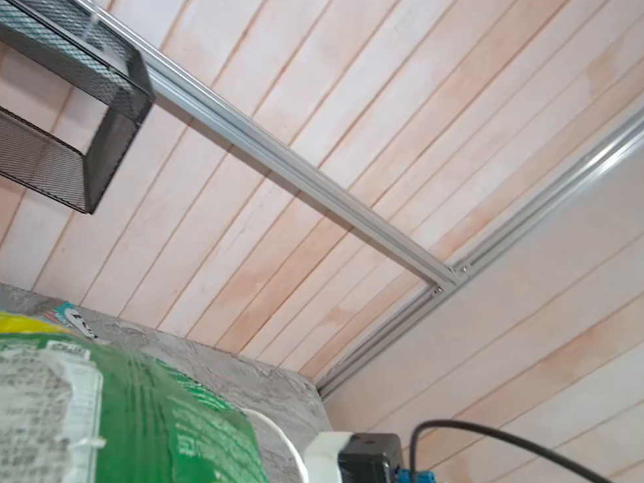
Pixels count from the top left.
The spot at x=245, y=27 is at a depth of 55.4 cm.
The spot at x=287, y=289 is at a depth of 84.7 cm.
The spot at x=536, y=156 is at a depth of 88.6 cm.
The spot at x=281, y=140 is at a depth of 66.0 cm.
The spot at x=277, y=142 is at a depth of 60.6 cm.
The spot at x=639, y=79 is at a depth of 86.5 cm.
